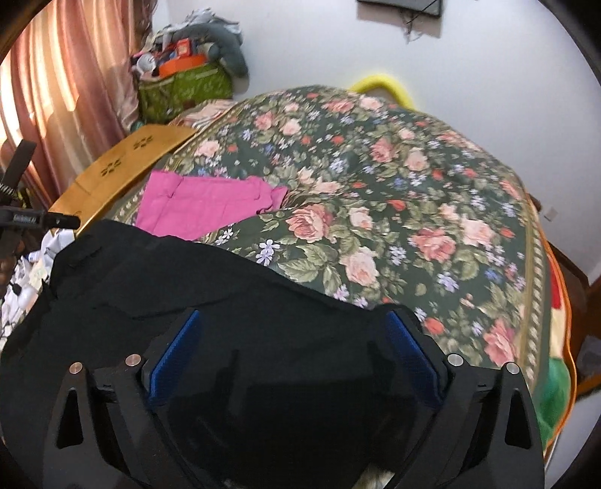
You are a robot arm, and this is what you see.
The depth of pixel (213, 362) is 0.152 meters.
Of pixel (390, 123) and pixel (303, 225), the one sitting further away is pixel (390, 123).
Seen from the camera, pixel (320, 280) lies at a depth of 0.208 meters.
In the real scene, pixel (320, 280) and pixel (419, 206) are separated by 0.216 meters, point to point.
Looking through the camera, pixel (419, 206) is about 0.311 meters away.
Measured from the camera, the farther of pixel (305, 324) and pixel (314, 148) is pixel (314, 148).
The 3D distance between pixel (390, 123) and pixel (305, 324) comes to 0.442 meters.
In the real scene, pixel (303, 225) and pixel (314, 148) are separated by 0.253 meters, point to point.
